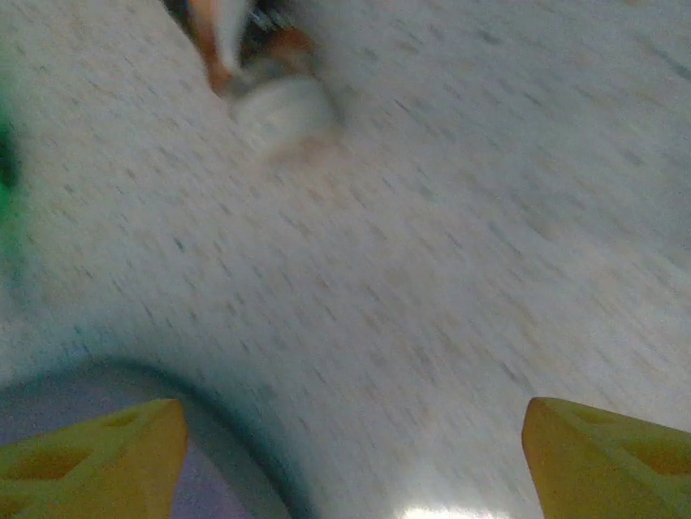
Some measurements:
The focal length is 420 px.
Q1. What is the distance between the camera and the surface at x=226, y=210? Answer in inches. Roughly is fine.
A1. Roughly 7 in.

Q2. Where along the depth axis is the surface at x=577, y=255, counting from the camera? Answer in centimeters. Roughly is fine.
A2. Roughly 14 cm.

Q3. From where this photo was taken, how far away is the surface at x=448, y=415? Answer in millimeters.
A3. Roughly 154 mm.

